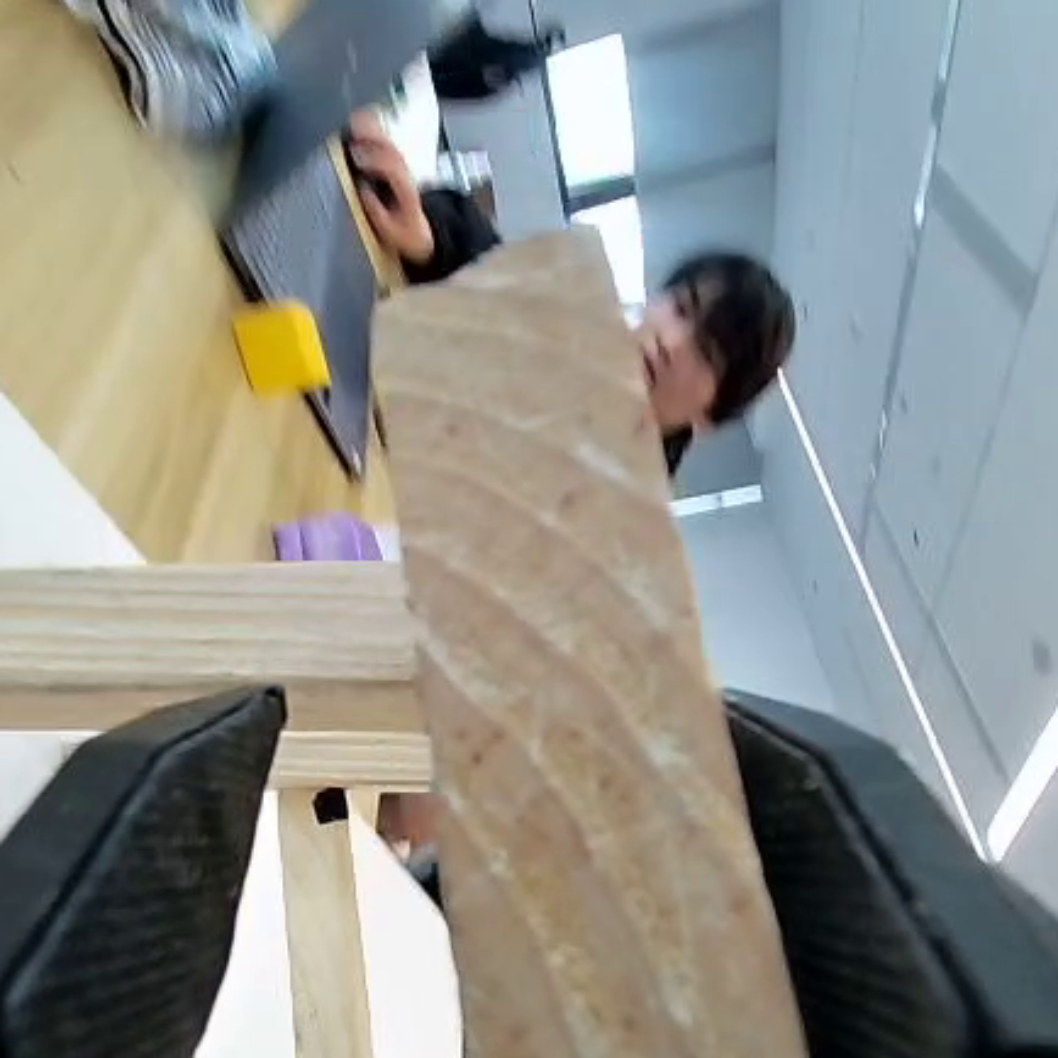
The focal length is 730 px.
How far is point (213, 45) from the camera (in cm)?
55.4
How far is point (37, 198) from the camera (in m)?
0.392
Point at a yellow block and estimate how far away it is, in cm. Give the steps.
Position in the image: (279, 335)
Edges: (241, 359), (319, 338)
Size in the image = √((319 - 241)² + (359 - 338)²) = 81 px
Physical size ≈ 6.3 cm
Depth = focal length · physical size / size in the image = 730 · 6.3 / 81 = 56.8 cm
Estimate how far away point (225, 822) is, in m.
0.085
